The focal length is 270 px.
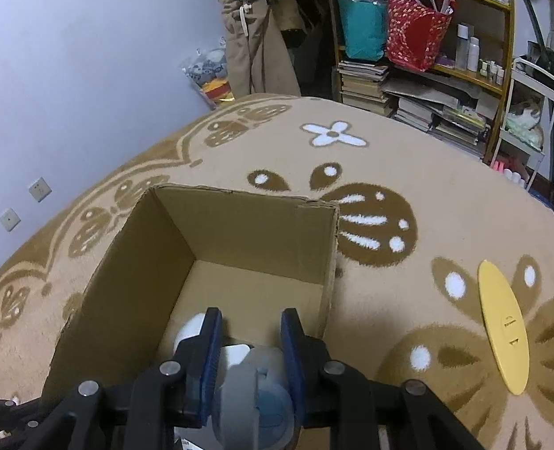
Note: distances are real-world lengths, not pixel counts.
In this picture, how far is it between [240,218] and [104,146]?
112.6cm

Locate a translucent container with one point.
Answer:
(265, 399)

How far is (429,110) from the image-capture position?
34.41 inches

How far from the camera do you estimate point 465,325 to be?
19.7 centimetres

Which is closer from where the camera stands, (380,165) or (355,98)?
(380,165)

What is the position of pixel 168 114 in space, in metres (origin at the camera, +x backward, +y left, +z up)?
(-1.140, 0.496, 0.532)

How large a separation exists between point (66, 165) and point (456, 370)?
4.367ft

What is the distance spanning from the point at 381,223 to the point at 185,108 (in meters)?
1.202

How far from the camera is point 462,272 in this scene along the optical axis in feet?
0.754

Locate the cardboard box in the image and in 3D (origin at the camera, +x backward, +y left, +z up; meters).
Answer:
(243, 236), at (-0.215, 0.027, -0.009)

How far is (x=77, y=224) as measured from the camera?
0.363 m

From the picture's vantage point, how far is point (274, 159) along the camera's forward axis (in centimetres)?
37.3

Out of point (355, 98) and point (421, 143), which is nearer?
point (421, 143)

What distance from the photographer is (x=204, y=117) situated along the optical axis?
55.3cm

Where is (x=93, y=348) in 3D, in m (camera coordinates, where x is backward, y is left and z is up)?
(-0.140, 0.123, -0.082)

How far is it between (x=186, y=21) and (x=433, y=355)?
1417mm

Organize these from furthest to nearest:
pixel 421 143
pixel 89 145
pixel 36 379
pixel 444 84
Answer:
1. pixel 89 145
2. pixel 444 84
3. pixel 421 143
4. pixel 36 379

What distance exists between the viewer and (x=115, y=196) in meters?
0.397

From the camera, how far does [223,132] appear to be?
47.6 centimetres
